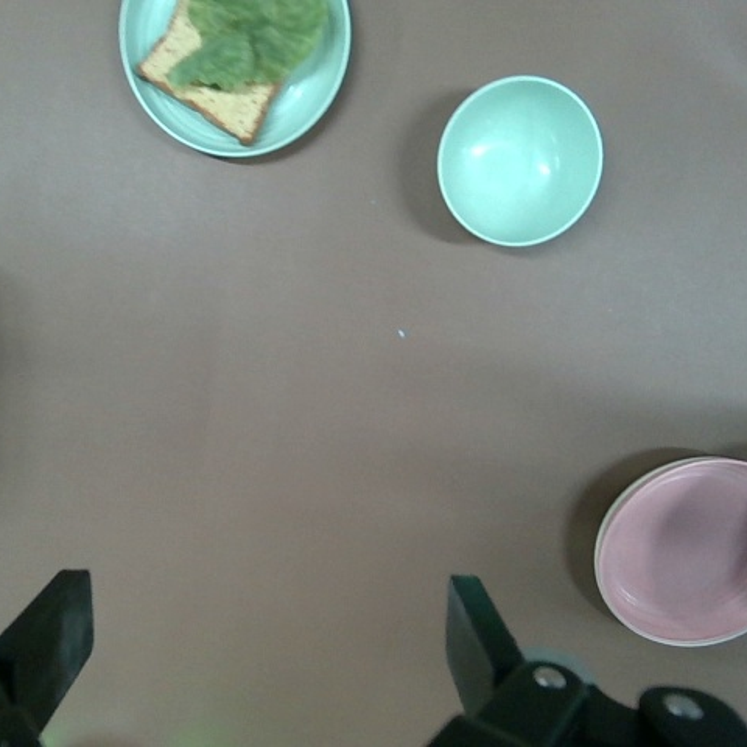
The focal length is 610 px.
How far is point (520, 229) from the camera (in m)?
0.537
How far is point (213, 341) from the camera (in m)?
0.591
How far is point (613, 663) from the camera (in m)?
0.636
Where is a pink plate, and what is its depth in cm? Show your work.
Location: (691, 548)
Opposite edges: (666, 642), (712, 457)
Span in pixels = sqrt((712 - 666)^2 + (642 - 457)^2) = 191 px
Actual span ≈ 19.0 cm
Depth = focal length * actual span / span in pixels = 610 * 19.0 / 191 = 60.7 cm
